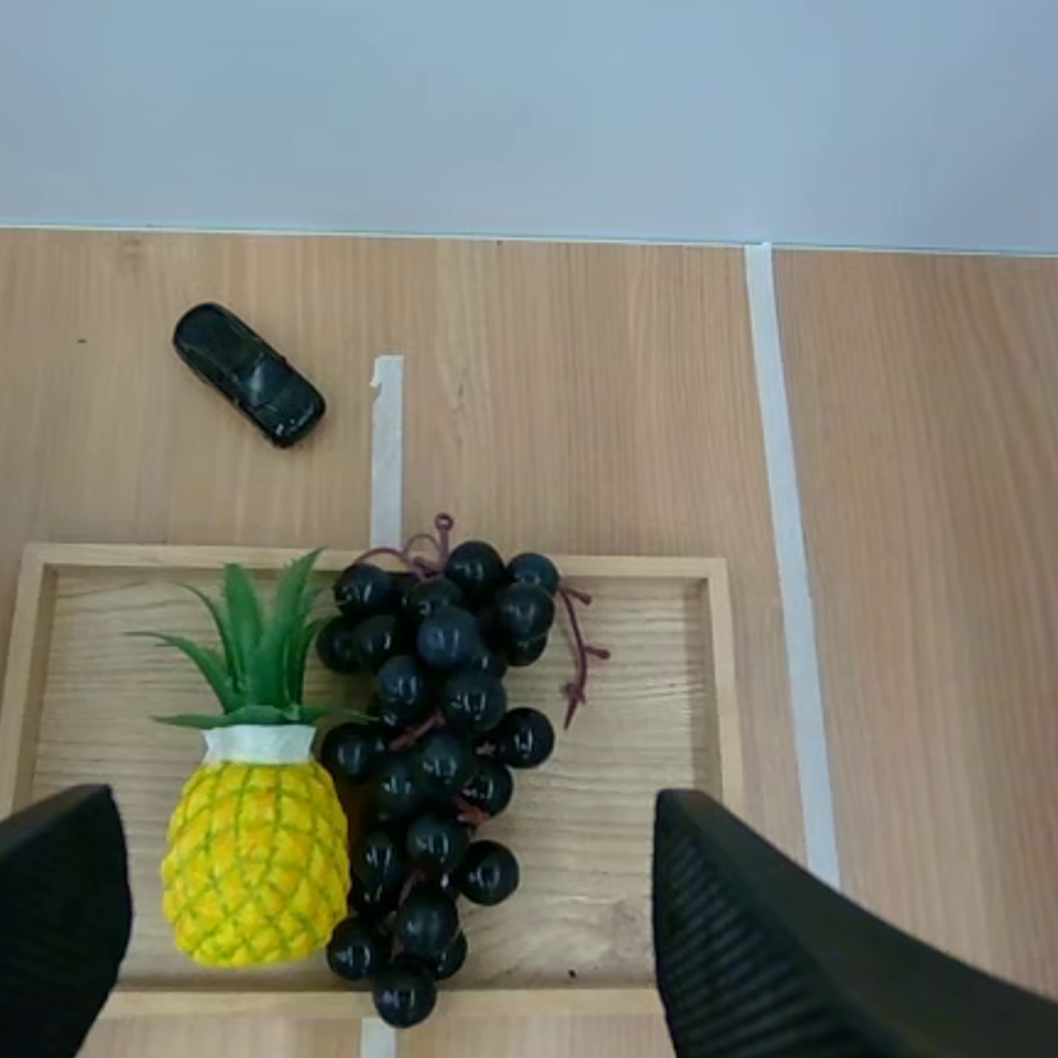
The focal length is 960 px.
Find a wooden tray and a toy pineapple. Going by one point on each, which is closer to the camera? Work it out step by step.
Wooden tray: at (569, 949), depth ≈ 33.9 cm
Toy pineapple: at (258, 829), depth ≈ 28.9 cm
Depths: 28.9 < 33.9
Answer: toy pineapple
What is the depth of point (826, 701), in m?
0.38
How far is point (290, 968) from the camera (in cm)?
32.9
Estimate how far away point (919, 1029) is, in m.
0.06
